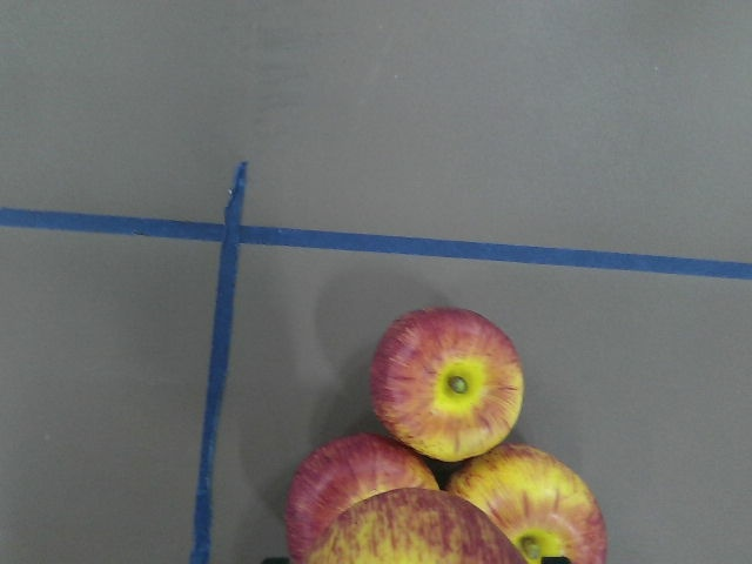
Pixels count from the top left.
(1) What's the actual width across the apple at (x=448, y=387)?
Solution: About 68mm.
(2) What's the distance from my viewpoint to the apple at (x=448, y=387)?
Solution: The apple at (x=448, y=387) sits about 242mm away.
